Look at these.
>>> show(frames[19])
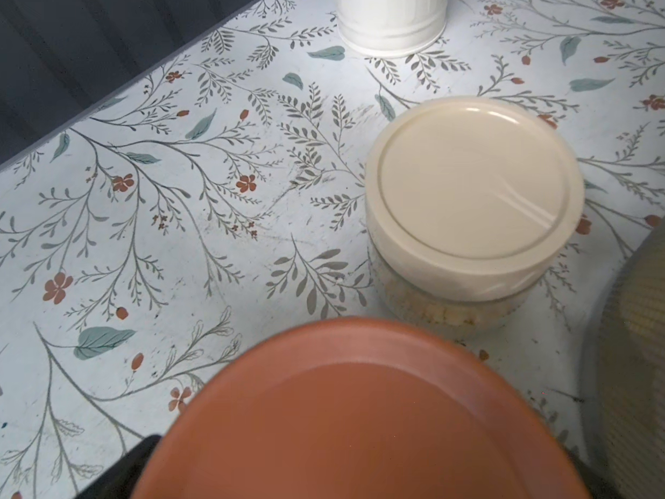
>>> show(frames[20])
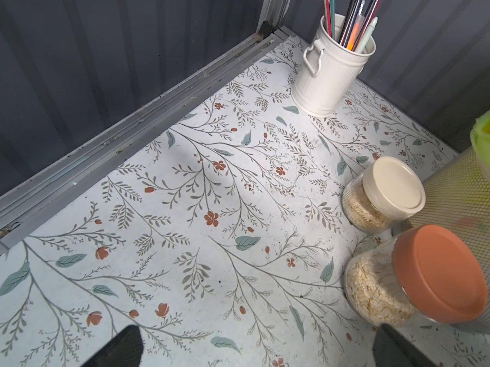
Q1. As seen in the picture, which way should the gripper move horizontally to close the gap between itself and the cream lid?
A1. right

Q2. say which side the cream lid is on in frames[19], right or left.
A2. right

